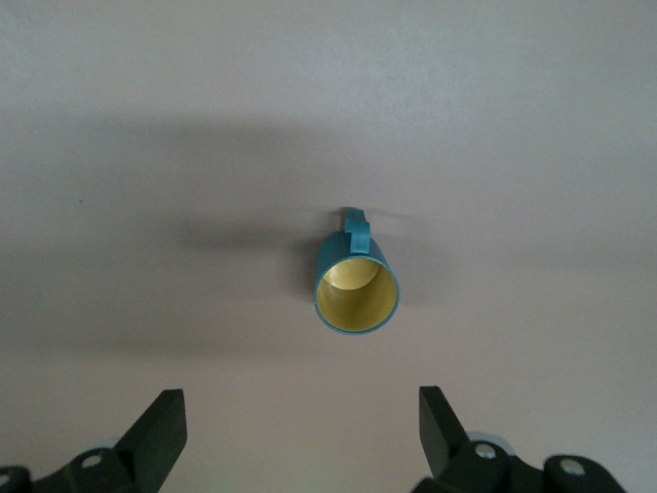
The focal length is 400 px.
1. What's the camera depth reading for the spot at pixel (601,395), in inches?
21.1 inches.
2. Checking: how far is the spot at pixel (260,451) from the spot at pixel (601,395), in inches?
18.7 inches.
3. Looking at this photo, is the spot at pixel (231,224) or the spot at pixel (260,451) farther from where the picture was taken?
The spot at pixel (260,451).
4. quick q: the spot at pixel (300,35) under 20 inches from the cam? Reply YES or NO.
YES.
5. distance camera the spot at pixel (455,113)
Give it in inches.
16.1 inches.
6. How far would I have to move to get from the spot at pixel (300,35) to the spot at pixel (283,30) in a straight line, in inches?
0.6 inches.
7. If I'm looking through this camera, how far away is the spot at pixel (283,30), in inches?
15.0 inches.
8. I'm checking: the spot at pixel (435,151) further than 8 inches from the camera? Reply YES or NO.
YES.
